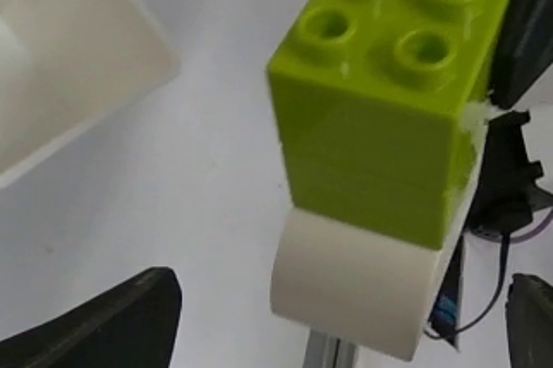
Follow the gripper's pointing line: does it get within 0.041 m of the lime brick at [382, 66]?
no
